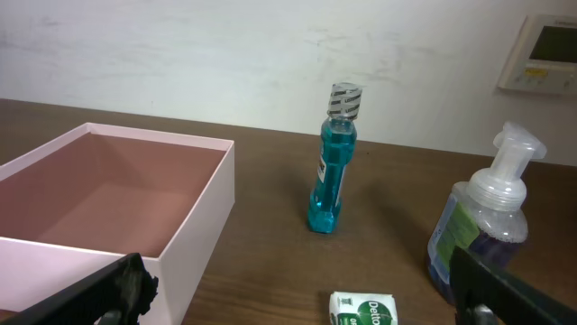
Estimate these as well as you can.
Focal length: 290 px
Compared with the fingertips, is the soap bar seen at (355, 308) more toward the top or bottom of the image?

bottom

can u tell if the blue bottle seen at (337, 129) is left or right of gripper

right

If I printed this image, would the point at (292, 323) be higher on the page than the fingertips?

no

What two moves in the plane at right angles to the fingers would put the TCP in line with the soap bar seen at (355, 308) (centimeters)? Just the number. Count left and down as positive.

[-5.7, +13.9]

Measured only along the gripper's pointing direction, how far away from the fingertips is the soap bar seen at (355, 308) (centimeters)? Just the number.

9.7

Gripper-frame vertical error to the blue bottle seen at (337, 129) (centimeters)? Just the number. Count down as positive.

+2.4

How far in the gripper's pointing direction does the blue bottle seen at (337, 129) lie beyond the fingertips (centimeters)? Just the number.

21.4

